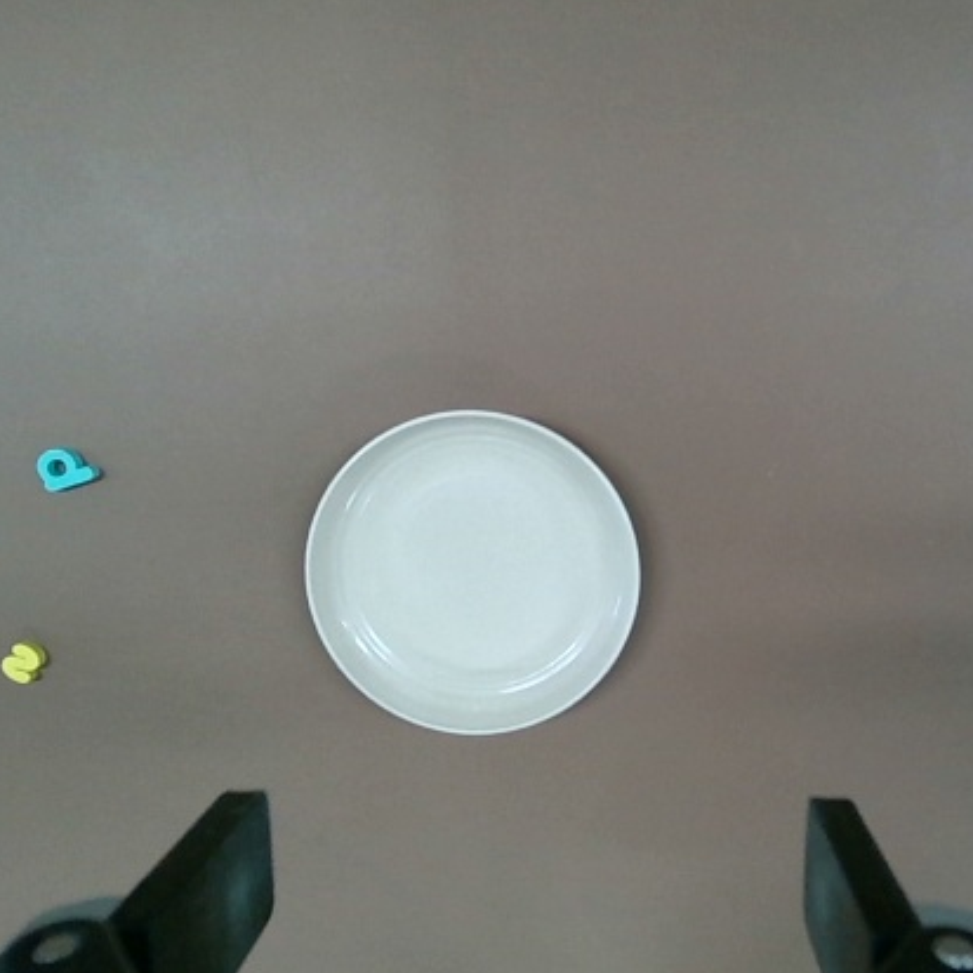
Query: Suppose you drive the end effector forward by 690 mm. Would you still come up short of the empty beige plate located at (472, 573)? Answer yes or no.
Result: no
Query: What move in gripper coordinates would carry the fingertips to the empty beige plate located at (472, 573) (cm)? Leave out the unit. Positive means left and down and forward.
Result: (+6.8, +3.9, +39.5)
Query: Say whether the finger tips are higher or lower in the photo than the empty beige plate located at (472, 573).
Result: lower
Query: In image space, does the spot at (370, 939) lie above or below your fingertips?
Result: below
